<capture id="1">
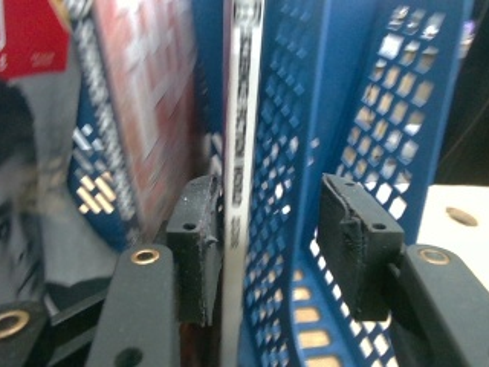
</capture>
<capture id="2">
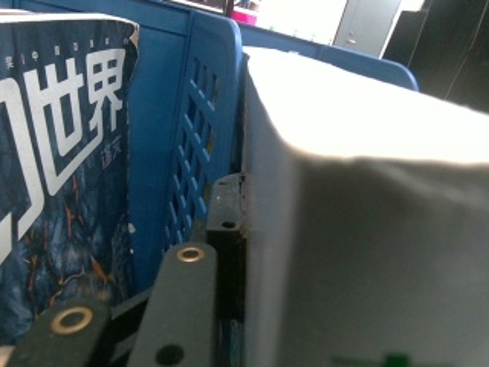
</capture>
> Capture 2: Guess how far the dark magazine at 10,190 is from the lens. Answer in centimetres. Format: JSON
{"value_cm": 8.4}
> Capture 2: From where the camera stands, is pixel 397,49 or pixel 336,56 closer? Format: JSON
{"value": "pixel 336,56"}
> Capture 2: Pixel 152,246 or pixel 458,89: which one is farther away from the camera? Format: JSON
{"value": "pixel 458,89"}
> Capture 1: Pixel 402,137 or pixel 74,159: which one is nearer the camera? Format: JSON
{"value": "pixel 402,137"}
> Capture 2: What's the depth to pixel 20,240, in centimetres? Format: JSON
{"value_cm": 8.8}
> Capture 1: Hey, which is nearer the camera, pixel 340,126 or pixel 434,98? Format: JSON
{"value": "pixel 434,98"}
